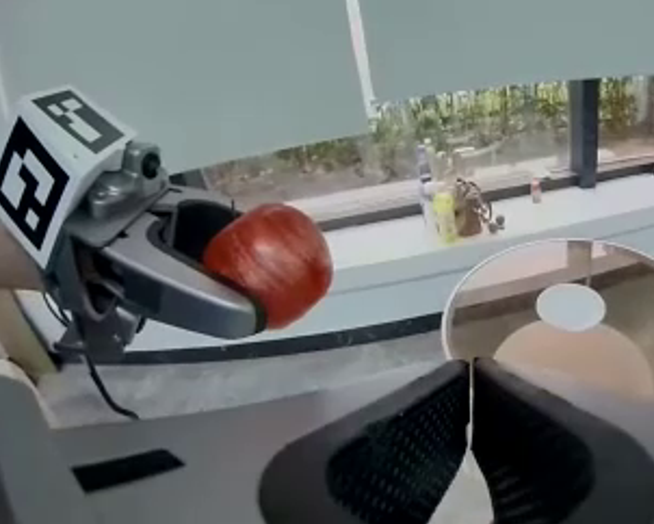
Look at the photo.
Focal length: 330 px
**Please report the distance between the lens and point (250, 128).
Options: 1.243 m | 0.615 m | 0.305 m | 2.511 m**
1.243 m

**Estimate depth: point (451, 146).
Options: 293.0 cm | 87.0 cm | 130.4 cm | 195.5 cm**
130.4 cm

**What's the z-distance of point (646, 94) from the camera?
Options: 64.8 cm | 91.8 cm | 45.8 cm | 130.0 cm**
91.8 cm

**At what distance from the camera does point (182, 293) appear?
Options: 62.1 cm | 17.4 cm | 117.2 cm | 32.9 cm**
17.4 cm

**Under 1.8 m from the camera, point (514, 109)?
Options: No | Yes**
Yes

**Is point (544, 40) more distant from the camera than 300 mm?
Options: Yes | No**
Yes

